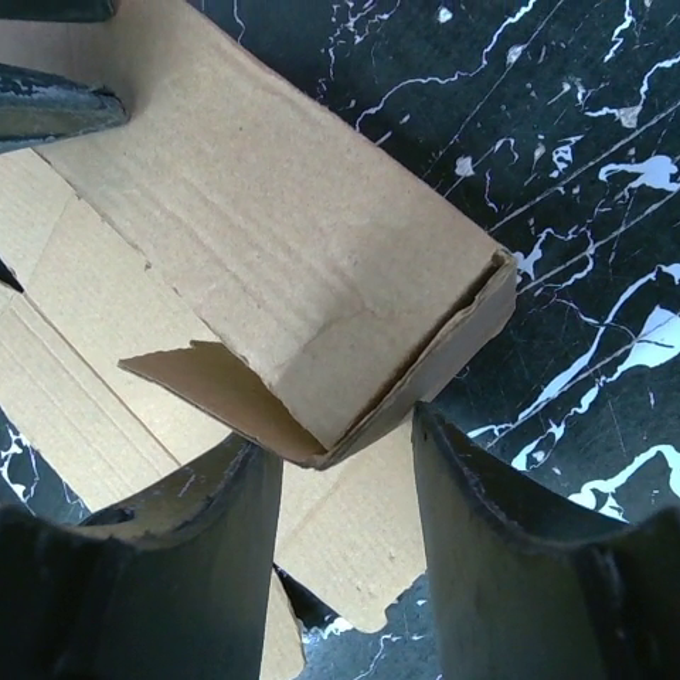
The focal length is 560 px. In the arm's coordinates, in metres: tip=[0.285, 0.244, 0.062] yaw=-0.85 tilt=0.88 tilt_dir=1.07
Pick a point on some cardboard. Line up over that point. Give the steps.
Cardboard: at (349, 291)
Where the gripper would land: (407, 393)
Gap right in the picture ~ 0.017 m, ignoring height (the point only appears left of the landing spot because of the viewpoint)
Gap up in the picture ~ 0.032 m
Picture right, in the arm's axes = (cos(yaw), sin(yaw)) = (cos(-0.85), sin(-0.85)) = (0.660, -0.751)
Picture up, in the arm's axes = (-sin(yaw), cos(yaw)) = (0.751, 0.660)
Move = gap right * picture right + gap up * picture up = 0.017 * (0.660, -0.751) + 0.032 * (0.751, 0.660) = (0.035, 0.008) m
Target = tip + move = (0.285, 0.244) + (0.035, 0.008) = (0.320, 0.252) m
Length of the move = sqrt(0.035**2 + 0.008**2) = 0.036 m
Lined up before moving (within 0.02 m)? 0.036 >= 0.02, so no
